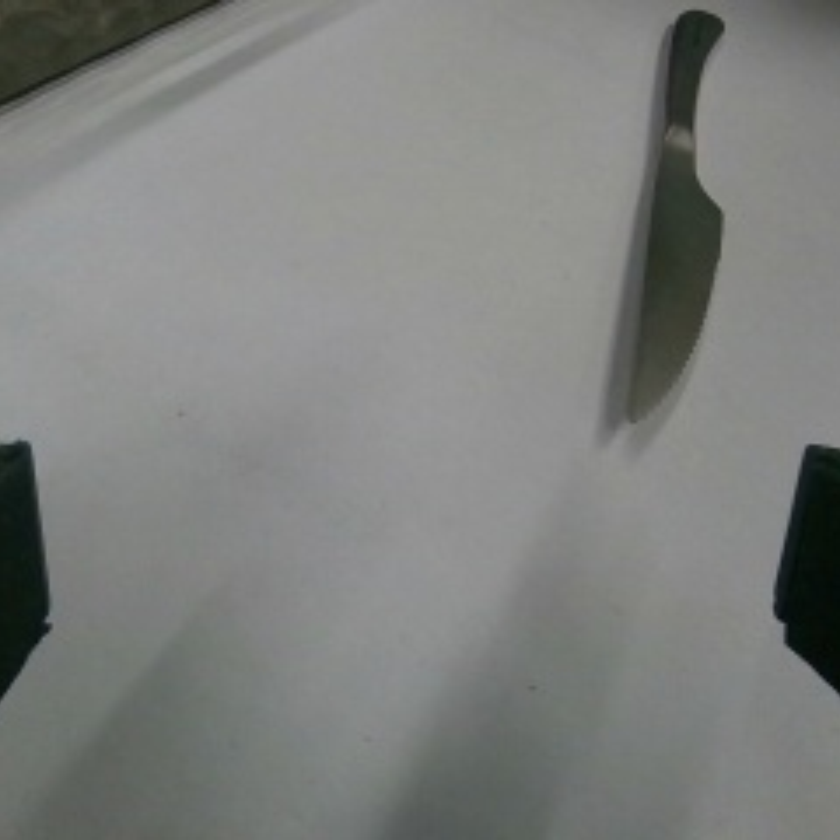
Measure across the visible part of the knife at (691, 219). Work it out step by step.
Actual size: about 1.9 cm
Edges: (654, 215), (723, 223)
Apparent size = sqrt((723 - 654)^2 + (223 - 215)^2) = 69 px
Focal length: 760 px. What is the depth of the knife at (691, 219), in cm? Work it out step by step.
Distance from the camera = focal length * actual size / apparent size = 760 * 1.9 / 69 = 20.9 cm
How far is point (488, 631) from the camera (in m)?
0.133
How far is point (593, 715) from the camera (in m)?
0.126
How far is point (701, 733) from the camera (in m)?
0.127
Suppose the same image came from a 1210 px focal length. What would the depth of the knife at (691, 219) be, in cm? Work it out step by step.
Distance from the camera = focal length * actual size / apparent size = 1210 * 1.9 / 69 = 33.3 cm
